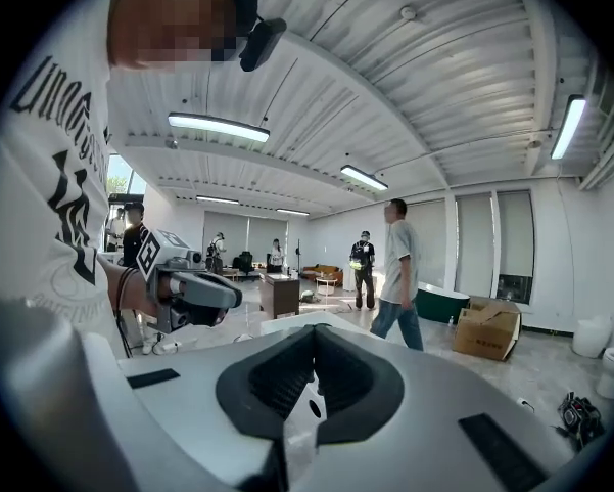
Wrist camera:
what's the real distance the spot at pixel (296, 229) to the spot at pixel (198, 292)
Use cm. 677 centimeters
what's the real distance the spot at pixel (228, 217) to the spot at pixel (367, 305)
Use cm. 535 centimeters
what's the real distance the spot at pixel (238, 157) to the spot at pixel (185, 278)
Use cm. 277 centimeters
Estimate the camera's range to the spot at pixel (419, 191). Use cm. 307 centimeters
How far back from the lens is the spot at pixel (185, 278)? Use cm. 22 centimeters
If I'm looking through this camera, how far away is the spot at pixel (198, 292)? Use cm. 22 centimeters
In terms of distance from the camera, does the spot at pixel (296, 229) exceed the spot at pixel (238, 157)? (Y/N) Y
